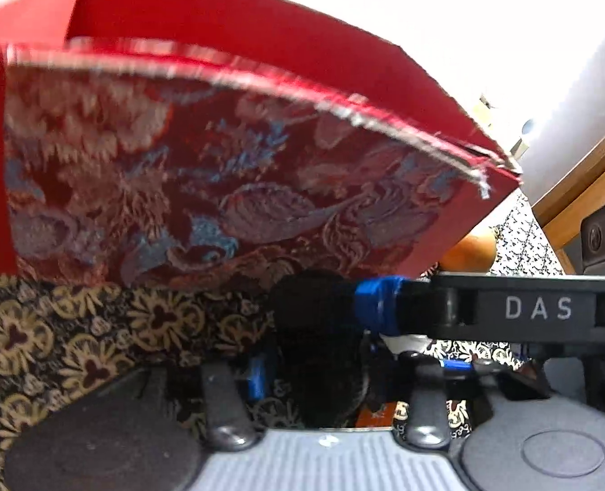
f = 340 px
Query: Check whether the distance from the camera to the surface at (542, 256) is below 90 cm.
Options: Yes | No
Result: Yes
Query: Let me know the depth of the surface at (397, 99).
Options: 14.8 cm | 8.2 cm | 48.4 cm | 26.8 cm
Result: 26.8 cm
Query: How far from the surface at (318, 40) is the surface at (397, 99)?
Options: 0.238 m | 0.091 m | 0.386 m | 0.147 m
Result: 0.091 m
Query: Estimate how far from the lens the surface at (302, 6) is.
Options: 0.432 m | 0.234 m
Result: 0.234 m
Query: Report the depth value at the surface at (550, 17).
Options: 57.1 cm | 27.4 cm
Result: 57.1 cm
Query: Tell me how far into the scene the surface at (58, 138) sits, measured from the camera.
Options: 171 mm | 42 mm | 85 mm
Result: 85 mm
